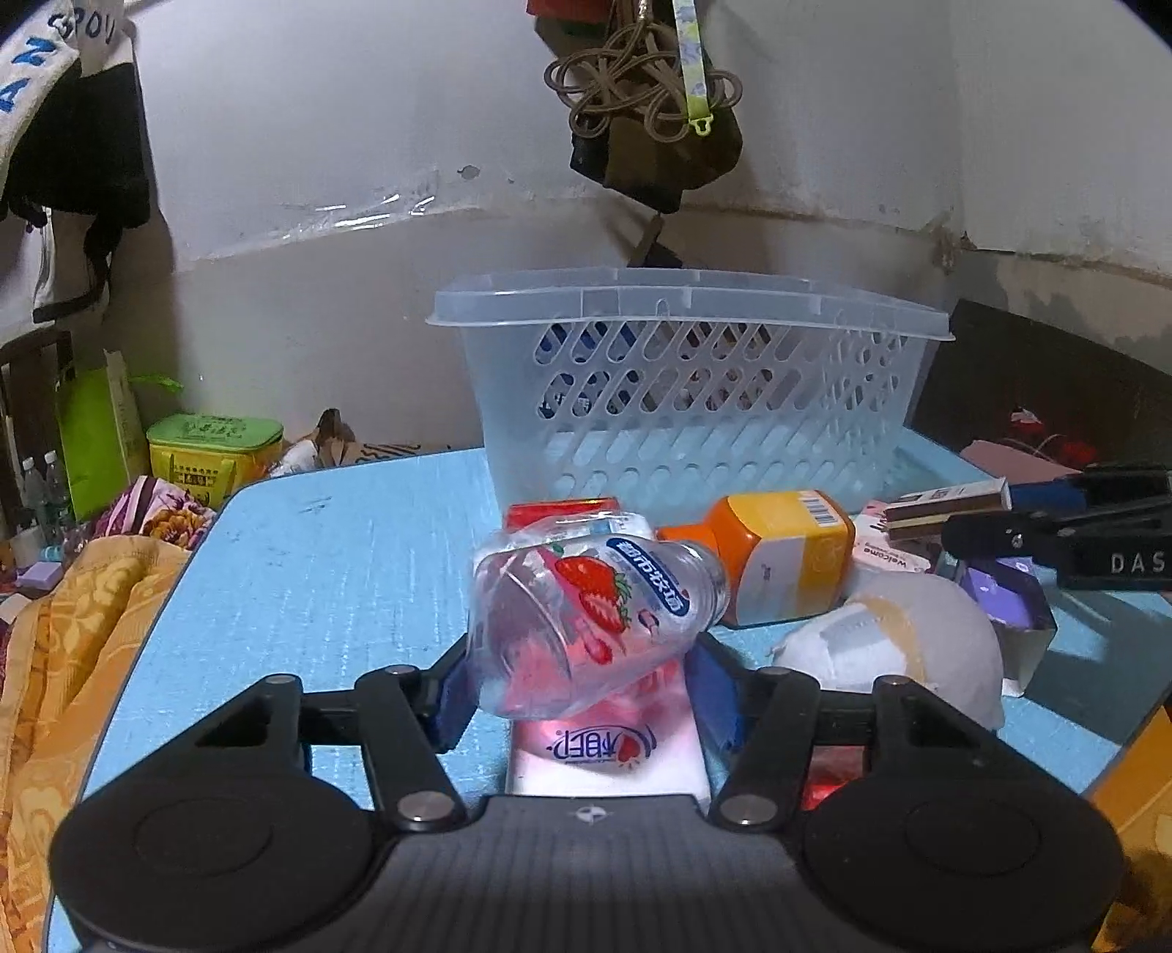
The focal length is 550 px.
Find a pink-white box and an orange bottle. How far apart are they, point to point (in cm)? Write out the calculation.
Pink-white box: pixel (609, 748), depth: about 13.2 cm
Orange bottle: pixel (784, 550), depth: about 19.8 cm
Difference across the image: about 8.4 cm
Depth difference = 19.8 - 13.2 = 6.6 cm
Straight-line distance = sqrt(difference across the image^2 + depth difference^2) = sqrt(8.4^2 + 6.6^2) = 10.7 cm
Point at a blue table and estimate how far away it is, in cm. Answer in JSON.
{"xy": [330, 572], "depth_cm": 25.9}
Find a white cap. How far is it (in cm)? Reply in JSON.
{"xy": [894, 646], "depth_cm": 13.4}
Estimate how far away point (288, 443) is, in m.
0.962
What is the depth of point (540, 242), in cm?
91.1
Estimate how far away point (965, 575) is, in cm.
18.2
